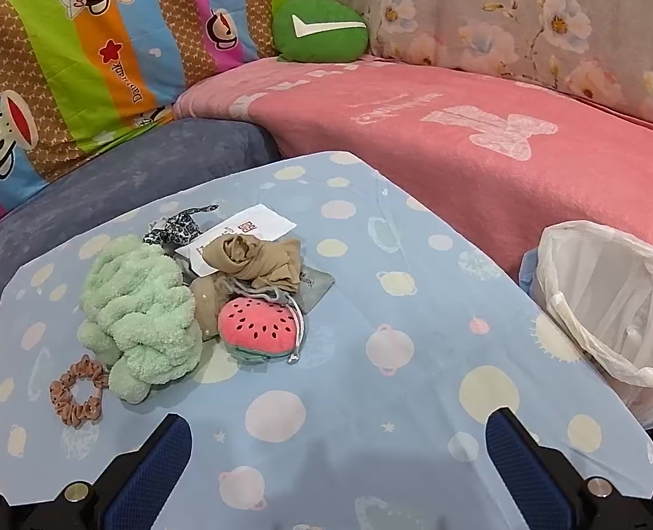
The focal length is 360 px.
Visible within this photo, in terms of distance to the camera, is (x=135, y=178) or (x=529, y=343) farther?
(x=135, y=178)

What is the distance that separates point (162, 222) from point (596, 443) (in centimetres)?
49.1

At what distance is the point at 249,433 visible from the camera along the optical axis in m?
0.250

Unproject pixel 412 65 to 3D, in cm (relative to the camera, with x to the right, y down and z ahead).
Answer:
(30.8, -75.2, 117.8)

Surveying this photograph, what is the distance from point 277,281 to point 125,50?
0.934 m

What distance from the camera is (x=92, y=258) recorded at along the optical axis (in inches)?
18.10

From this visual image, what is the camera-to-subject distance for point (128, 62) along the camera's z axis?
2.631 ft

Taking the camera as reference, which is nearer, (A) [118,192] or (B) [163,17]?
(A) [118,192]

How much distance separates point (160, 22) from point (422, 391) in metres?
1.133

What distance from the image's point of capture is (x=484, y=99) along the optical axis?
0.736m

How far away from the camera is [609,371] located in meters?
0.236

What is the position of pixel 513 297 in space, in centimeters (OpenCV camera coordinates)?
(18.8, 2.9, 33.0)

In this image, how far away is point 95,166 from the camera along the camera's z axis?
831 mm

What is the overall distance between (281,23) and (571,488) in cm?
144.9

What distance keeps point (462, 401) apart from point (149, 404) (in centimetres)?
26.3

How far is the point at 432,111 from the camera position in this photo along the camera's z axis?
2.157 ft

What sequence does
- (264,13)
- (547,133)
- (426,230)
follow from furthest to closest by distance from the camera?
(264,13)
(547,133)
(426,230)

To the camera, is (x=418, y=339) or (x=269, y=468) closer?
(x=269, y=468)

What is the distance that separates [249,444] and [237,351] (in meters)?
0.082

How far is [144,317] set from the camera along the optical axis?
0.827 feet

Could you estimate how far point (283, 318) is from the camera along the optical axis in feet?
0.993

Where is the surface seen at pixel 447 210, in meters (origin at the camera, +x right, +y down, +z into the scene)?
(0.198, -0.093, 0.571)

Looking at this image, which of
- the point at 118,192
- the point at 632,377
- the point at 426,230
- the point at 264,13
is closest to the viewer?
the point at 632,377
